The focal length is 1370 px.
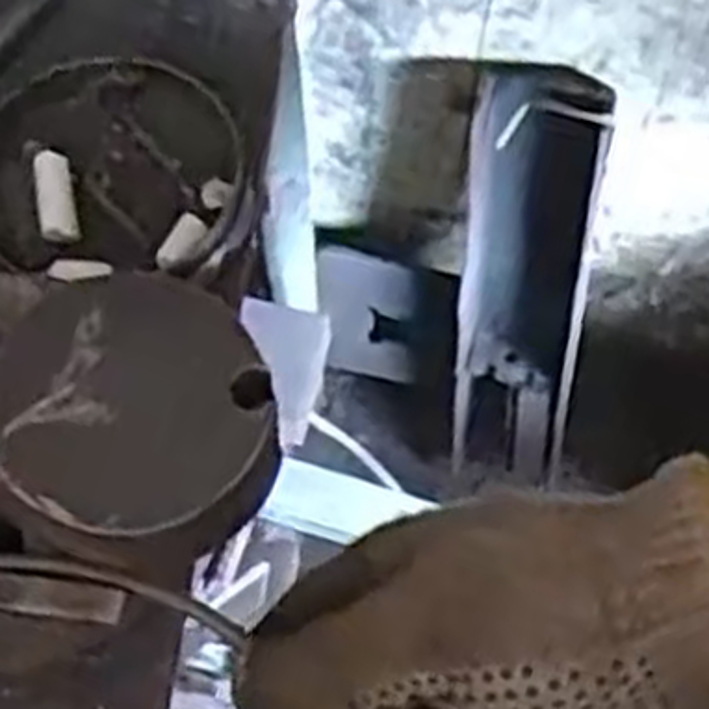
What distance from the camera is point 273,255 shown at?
1103 mm

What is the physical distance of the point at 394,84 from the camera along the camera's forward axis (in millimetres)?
1085

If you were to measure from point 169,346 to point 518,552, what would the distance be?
0.103 m

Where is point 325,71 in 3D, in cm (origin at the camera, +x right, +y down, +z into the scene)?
(-2.3, -21.8, 108.2)

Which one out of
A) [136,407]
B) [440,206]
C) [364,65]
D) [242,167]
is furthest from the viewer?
[440,206]

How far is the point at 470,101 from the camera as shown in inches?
41.06

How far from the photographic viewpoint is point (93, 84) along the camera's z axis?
18.65 inches

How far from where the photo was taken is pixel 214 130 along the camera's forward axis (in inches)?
18.39

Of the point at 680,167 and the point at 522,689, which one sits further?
the point at 680,167

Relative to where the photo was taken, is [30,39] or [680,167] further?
[680,167]

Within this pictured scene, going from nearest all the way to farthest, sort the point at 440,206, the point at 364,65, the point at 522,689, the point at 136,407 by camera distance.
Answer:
the point at 522,689 < the point at 136,407 < the point at 364,65 < the point at 440,206

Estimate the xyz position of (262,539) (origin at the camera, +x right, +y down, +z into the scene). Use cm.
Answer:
(-8.0, 16.1, 118.2)

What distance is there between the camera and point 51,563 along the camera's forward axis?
13.84 inches

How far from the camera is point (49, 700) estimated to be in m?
0.383

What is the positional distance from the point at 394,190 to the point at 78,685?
861 millimetres

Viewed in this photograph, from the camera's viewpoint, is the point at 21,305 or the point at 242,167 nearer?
the point at 21,305

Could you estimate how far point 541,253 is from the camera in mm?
1123

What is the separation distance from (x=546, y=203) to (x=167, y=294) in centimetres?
75.8

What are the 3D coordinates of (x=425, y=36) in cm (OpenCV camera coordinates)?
(5.2, -23.4, 103.6)

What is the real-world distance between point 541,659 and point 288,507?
79.6 cm

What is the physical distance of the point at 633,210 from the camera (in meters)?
1.192

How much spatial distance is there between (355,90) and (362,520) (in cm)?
34.2

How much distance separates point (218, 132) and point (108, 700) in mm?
194
